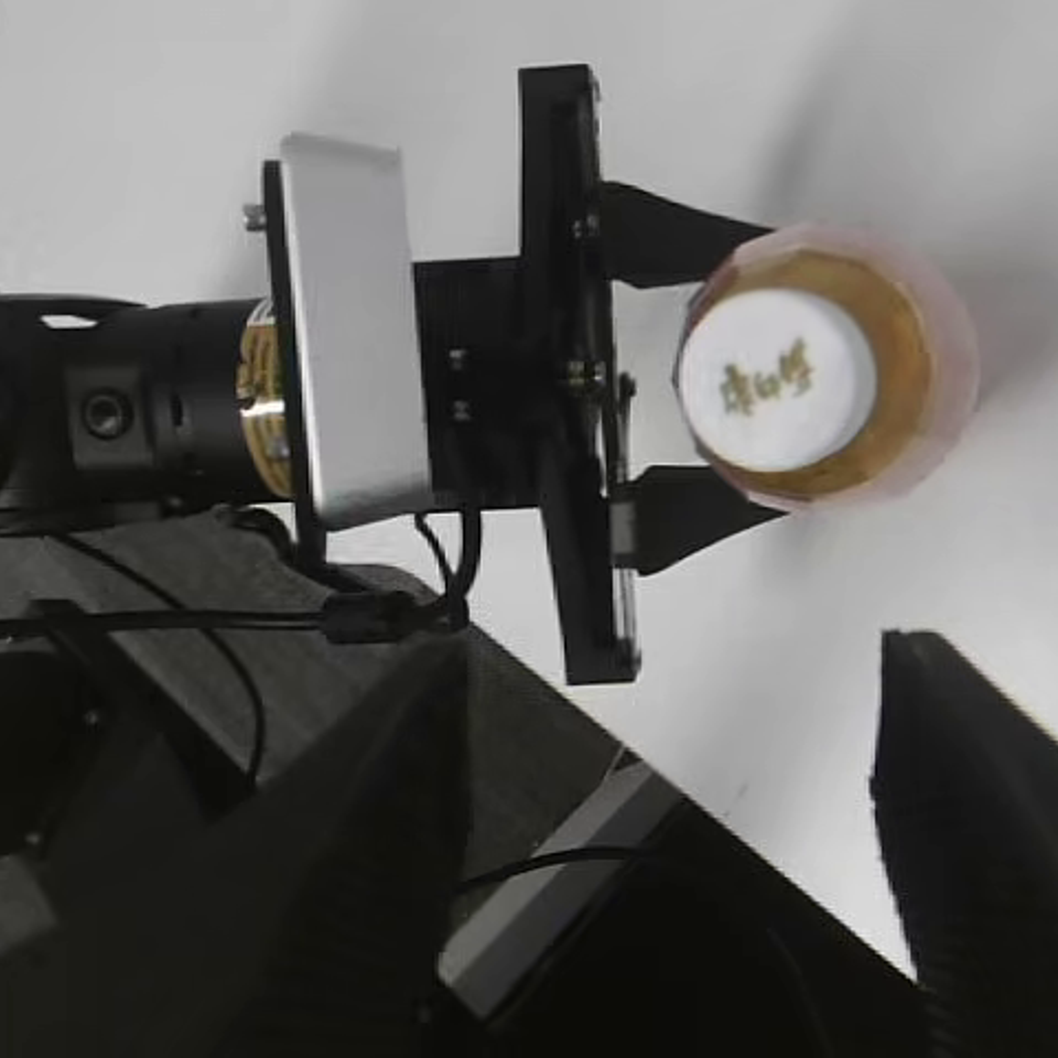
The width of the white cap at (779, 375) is four centimetres.
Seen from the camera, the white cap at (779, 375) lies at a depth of nineteen centimetres.
